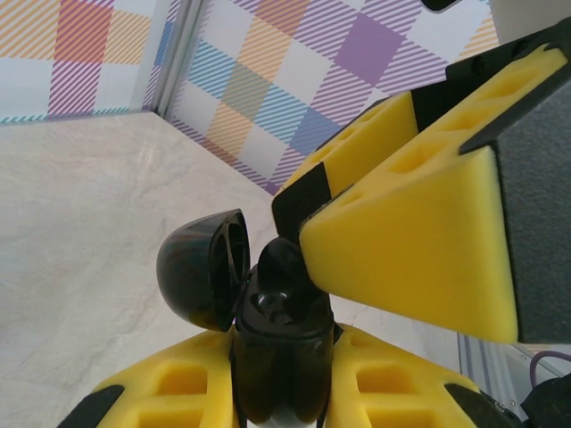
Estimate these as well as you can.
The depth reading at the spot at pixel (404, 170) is 3 in.
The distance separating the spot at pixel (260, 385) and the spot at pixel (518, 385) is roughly 26 in.
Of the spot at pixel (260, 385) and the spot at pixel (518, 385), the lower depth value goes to the spot at pixel (260, 385).
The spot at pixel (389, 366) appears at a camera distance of 3 in.
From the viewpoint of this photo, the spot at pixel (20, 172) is 16 in away.
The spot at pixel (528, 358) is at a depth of 25 in.
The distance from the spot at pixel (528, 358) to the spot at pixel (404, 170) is 30 in.
